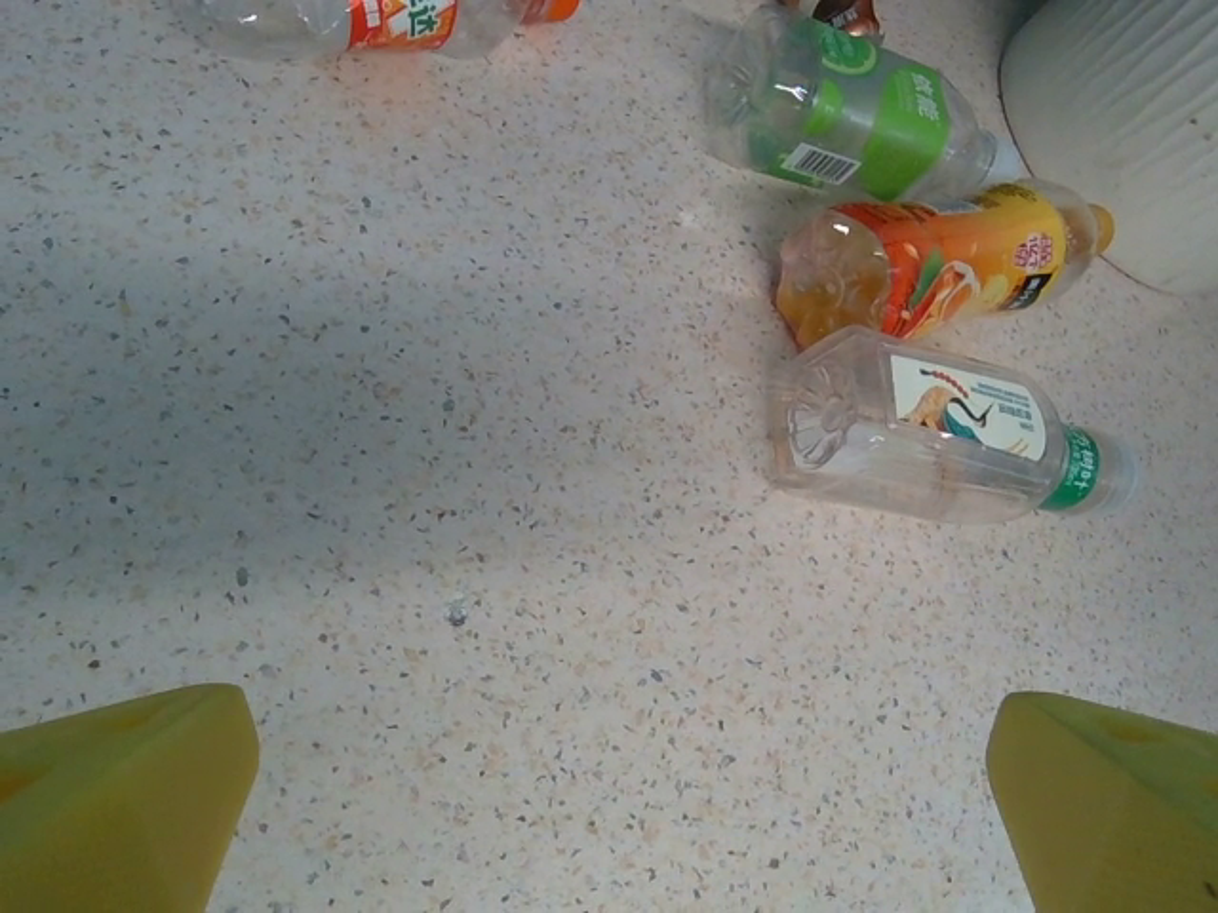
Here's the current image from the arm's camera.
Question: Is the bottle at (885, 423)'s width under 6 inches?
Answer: Yes

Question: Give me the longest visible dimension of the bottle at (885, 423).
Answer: Approx. 6.4 inches

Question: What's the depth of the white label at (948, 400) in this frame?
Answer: Approx. 10.6 inches

